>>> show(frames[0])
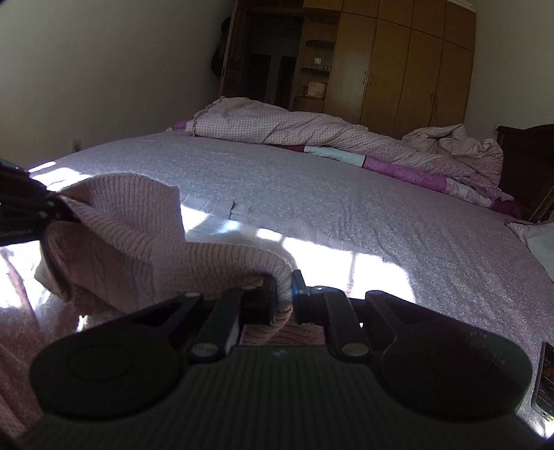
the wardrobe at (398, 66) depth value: 2.27m
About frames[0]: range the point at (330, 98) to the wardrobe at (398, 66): 0.89m
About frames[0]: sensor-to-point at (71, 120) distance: 1.31m
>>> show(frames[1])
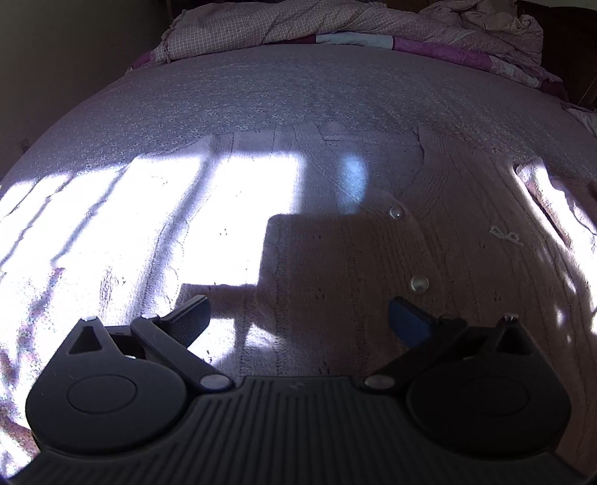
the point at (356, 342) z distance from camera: 0.16m
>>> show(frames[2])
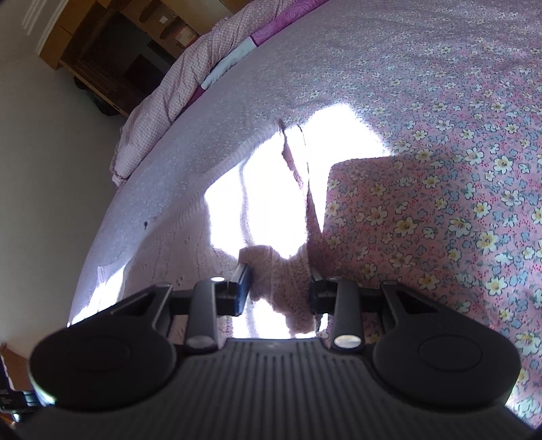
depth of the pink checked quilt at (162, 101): 0.92m
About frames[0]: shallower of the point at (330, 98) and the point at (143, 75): The point at (143, 75)
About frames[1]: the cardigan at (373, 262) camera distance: 0.20m
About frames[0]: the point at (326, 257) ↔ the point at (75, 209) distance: 0.36m
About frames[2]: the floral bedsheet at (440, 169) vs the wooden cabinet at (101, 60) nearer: The floral bedsheet
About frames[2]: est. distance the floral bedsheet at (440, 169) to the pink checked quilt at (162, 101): 1.08m
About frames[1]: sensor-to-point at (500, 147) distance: 0.34m
